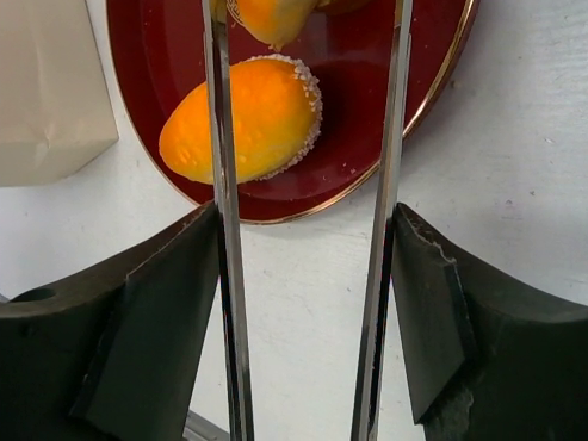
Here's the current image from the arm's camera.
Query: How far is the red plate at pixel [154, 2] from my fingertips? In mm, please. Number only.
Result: 283
